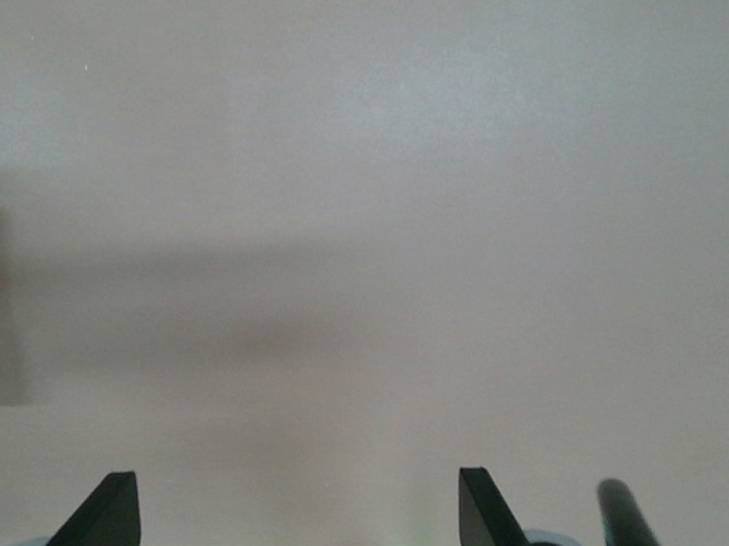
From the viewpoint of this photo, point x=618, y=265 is 25.5 inches away.
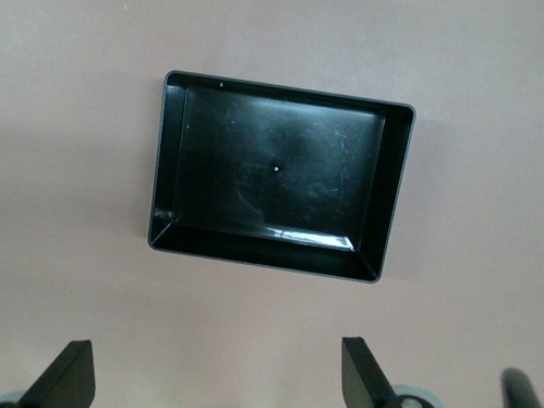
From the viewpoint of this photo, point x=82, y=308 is 27.5 inches away.
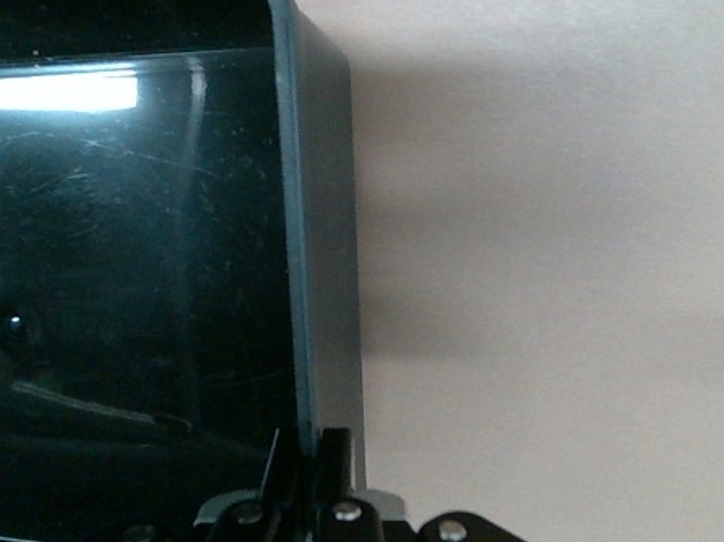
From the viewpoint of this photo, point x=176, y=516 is 11.0 inches away.
